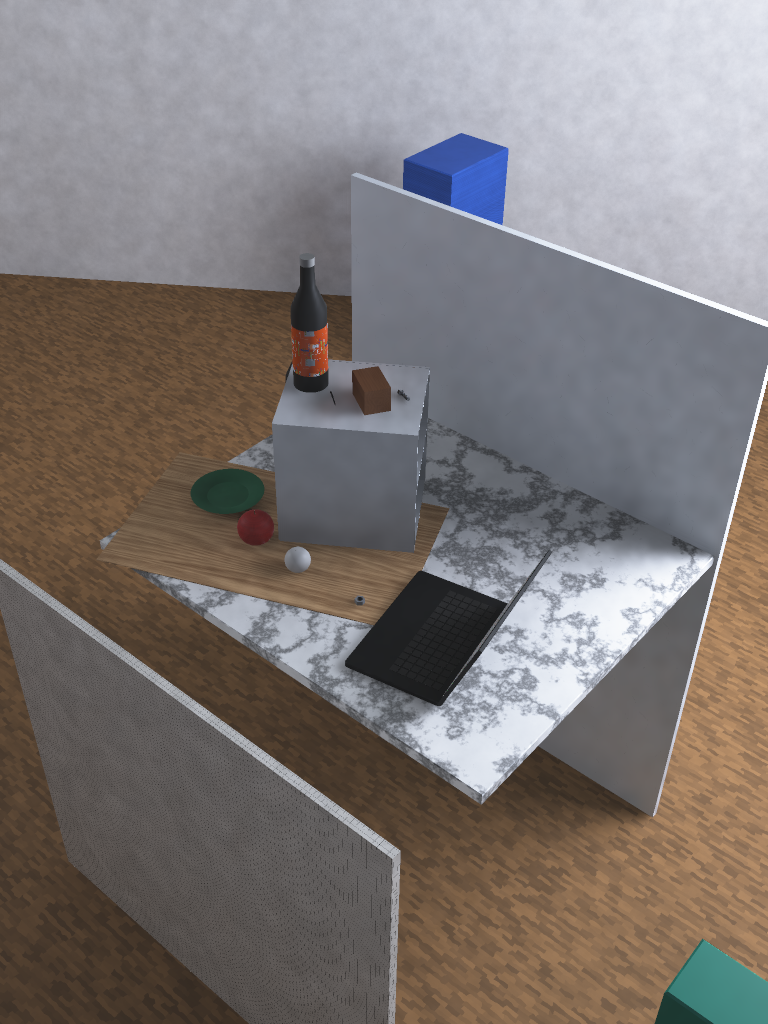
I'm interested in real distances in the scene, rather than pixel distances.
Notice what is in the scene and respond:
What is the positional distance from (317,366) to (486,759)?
2.928 ft

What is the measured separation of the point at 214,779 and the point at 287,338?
3.216 meters

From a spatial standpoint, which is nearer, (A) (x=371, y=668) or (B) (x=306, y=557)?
(A) (x=371, y=668)

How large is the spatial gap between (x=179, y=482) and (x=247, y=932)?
3.370 feet

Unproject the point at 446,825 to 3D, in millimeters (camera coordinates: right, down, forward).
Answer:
(169, 848, 3165)

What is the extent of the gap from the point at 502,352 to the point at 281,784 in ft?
3.938

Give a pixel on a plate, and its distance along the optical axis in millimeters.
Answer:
(227,491), 2753 millimeters

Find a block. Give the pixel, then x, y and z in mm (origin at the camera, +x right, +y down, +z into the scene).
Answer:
(371, 390), at (-26, -251, 2420)

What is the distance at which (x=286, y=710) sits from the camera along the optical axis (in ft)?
11.402

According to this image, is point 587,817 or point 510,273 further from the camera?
point 587,817

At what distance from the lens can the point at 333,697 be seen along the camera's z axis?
2271 millimetres

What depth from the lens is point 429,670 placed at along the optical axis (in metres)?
2.305

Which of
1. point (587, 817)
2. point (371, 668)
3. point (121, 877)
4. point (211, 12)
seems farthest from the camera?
point (211, 12)

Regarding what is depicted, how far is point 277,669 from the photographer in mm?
3603

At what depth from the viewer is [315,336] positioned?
2.431 metres

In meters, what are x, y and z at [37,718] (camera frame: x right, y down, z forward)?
(-0.792, 0.472, 2.676)

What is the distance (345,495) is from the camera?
251.8cm

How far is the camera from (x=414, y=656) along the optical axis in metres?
2.334

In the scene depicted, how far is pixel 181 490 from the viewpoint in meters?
2.761
